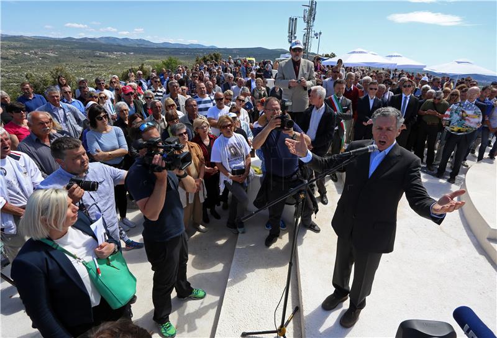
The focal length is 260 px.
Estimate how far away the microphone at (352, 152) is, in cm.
186.9
